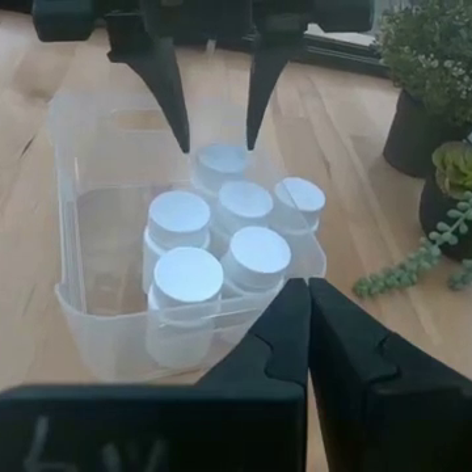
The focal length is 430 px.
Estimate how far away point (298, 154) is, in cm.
46.5
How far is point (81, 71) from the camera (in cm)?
48.4
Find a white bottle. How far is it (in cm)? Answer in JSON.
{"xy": [180, 211], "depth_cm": 24.9}
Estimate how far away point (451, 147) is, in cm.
38.2
